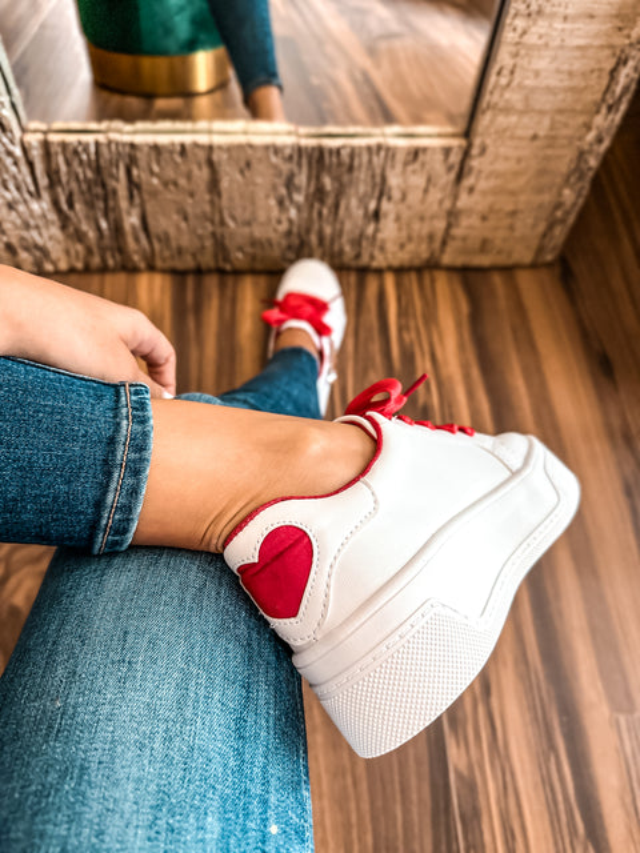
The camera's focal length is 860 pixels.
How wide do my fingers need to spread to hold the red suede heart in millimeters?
Approximately 44 millimeters.
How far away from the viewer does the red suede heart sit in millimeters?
Approximately 536 millimeters.
